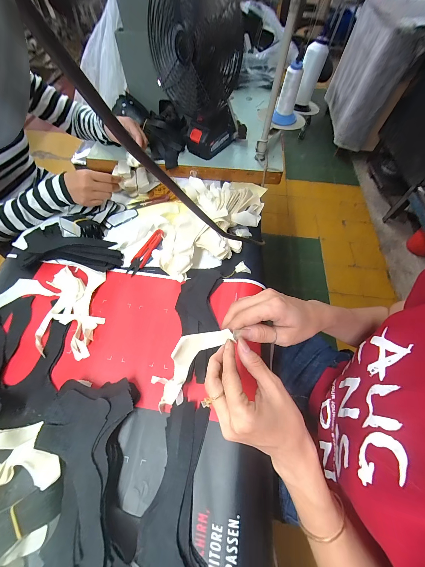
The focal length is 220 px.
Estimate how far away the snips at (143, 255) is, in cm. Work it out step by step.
Opposite edges: (162, 230), (131, 274)
True size ≈ 11.3 cm
Size in the image = √((162 - 131)² + (274 - 230)²) = 54 px
Distance from the camera = focal length · true size / size in the image = 220 · 11.3 / 54 = 46.0 cm
